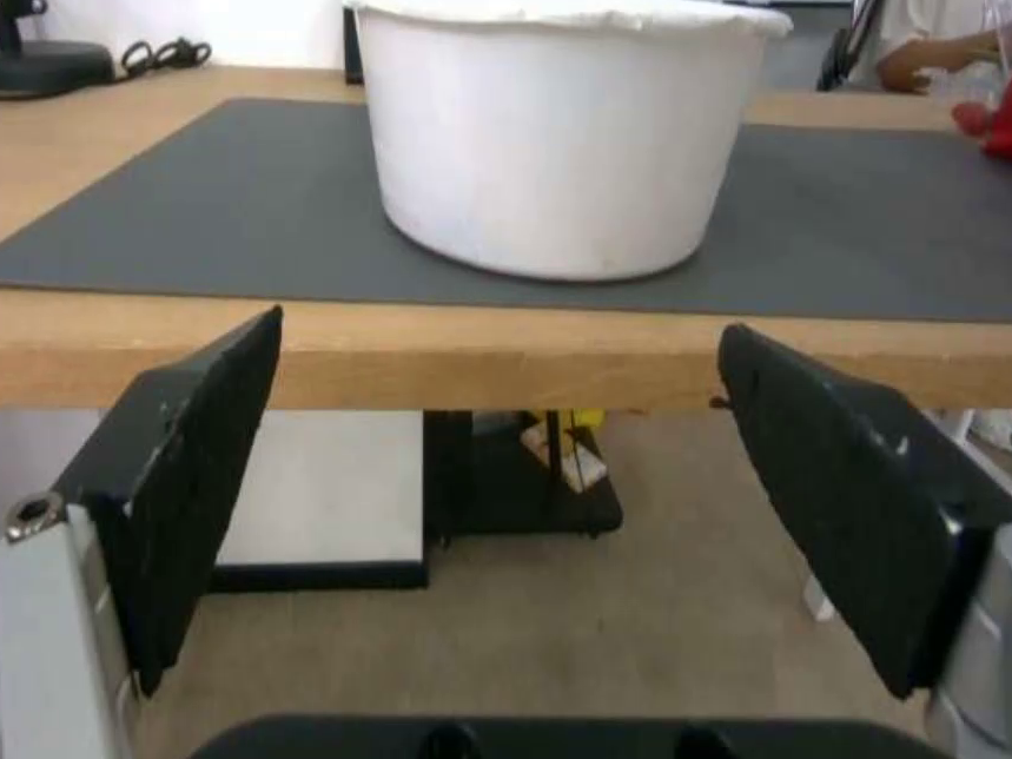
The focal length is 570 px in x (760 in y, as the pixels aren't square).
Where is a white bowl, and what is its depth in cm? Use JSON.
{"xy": [555, 127], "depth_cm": 24.6}
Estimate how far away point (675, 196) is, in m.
0.274
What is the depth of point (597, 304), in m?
0.280
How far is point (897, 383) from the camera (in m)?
0.267
